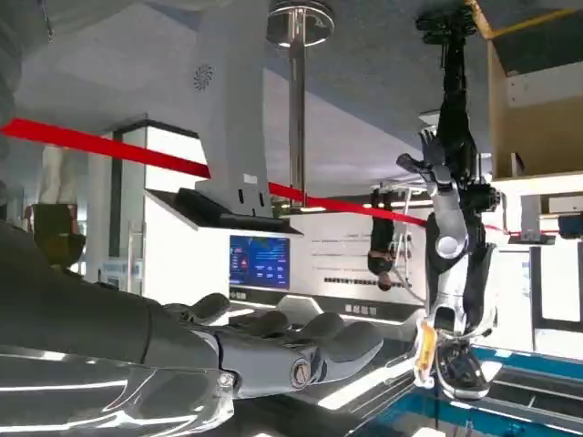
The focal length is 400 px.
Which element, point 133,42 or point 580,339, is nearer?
point 133,42

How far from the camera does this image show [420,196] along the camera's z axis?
730.3cm

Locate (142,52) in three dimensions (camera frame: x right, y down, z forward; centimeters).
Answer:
(-82.9, -92.6, 215.6)

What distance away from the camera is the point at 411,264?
23.478 feet

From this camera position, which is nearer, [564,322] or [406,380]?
[406,380]

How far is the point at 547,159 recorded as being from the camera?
2.466m

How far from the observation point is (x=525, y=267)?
7.479m

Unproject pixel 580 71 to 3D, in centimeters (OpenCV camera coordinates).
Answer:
(171.3, -87.4, 239.9)

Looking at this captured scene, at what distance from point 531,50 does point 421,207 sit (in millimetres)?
5223

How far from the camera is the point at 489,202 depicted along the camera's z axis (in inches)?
65.38

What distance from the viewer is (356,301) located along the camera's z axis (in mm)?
8516

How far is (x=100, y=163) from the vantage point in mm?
3794

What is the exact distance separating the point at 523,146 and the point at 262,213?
203.0 cm

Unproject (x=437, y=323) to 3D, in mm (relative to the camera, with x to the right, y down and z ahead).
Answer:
(555, 401, 1519)

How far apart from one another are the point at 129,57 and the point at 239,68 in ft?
4.050

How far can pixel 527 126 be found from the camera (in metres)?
2.541

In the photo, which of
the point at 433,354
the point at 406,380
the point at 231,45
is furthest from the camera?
the point at 406,380

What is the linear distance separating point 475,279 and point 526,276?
6.968 m

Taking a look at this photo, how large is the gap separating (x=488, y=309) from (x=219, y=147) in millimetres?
1256

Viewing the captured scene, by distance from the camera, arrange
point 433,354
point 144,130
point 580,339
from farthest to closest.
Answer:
point 580,339 > point 144,130 > point 433,354

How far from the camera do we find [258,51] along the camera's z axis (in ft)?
4.593

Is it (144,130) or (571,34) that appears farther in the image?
(144,130)

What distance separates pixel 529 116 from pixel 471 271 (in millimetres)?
1511
